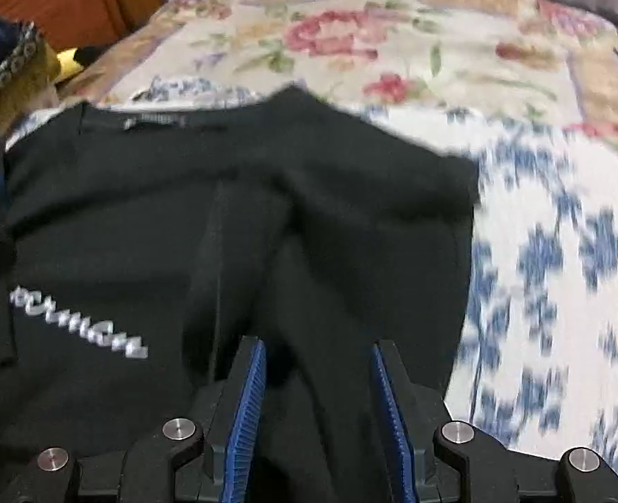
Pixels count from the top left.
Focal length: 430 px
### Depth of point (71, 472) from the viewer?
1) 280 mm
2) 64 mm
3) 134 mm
2)

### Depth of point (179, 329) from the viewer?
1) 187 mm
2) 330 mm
1)

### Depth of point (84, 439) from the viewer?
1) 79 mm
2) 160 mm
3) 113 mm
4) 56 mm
2)

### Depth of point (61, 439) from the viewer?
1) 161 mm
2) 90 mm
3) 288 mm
1)

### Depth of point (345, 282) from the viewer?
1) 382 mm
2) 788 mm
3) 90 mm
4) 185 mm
4)

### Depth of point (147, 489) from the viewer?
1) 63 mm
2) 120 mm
1)

